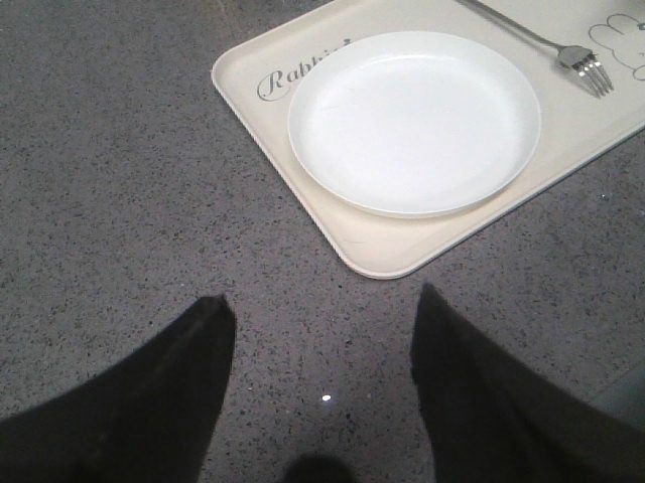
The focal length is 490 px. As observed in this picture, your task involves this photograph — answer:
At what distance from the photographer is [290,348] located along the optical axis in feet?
0.986

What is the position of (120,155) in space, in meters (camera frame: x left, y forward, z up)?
(0.165, 0.405, 0.052)

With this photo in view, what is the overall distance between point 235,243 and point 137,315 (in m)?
0.079

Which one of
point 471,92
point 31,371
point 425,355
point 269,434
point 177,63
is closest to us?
point 425,355

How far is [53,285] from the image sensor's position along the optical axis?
1.128 feet

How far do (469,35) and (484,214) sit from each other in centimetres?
18.7

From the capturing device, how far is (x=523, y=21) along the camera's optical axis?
0.434 meters

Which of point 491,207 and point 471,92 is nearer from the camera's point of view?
point 491,207

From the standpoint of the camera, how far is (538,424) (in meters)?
0.069

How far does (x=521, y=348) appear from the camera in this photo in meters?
0.285

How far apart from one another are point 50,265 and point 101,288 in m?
0.047

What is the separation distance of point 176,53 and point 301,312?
29.3 centimetres

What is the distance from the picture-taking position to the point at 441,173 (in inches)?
13.96

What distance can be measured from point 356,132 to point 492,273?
0.149 m

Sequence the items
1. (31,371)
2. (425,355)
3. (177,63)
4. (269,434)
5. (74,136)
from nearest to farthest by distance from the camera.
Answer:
(425,355)
(269,434)
(31,371)
(74,136)
(177,63)

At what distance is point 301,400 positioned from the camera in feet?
0.929

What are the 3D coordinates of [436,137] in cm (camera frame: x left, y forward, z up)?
(-8.6, 37.3, 6.2)

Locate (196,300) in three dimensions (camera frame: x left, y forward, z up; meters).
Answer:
(0.084, 0.327, -0.054)

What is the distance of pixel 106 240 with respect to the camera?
1.178 ft

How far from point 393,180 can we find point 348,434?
17.2 centimetres

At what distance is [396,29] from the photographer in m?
0.448

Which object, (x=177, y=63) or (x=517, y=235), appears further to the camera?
(x=177, y=63)

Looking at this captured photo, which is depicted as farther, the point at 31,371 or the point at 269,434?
the point at 31,371
